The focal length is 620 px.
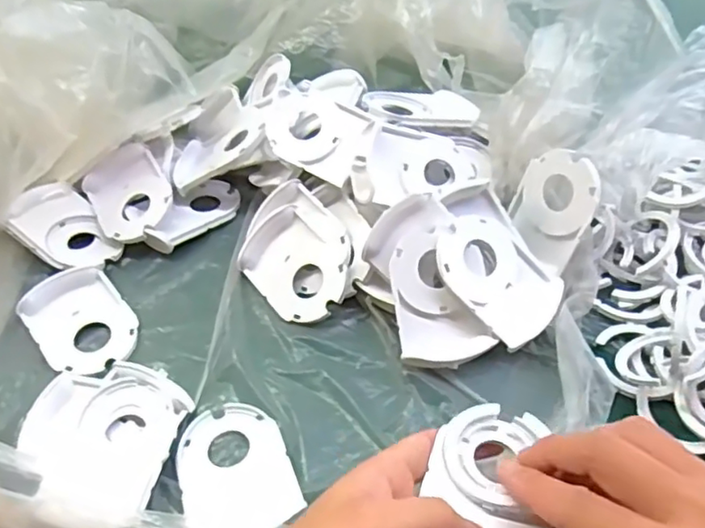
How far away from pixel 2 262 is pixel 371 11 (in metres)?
0.365

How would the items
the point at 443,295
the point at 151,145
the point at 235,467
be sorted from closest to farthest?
the point at 235,467 < the point at 443,295 < the point at 151,145

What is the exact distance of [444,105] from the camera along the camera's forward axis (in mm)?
471

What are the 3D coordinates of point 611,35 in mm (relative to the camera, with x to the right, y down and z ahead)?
(200, -176, 487)

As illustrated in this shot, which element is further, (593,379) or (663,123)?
(663,123)

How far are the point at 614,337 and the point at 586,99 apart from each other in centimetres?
17.0

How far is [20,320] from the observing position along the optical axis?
0.398 meters

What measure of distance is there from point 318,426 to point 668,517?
187 millimetres

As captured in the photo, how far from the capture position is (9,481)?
0.974ft

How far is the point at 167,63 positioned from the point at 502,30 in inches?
10.43

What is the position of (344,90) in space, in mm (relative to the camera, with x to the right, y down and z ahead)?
(-6, -126, 453)

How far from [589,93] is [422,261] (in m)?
0.188

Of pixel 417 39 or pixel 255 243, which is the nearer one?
pixel 255 243

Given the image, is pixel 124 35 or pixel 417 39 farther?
pixel 417 39

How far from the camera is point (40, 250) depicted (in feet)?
1.389

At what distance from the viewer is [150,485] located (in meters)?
0.316

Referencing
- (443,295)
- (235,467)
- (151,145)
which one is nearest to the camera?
(235,467)

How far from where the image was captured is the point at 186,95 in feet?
1.533

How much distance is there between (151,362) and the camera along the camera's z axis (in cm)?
38.2

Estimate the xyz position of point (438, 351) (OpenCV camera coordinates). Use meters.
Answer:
(0.051, 0.052, 0.370)

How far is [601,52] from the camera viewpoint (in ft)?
1.535

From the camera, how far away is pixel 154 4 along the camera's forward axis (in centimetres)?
59.1

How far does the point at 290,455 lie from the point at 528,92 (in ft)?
0.946
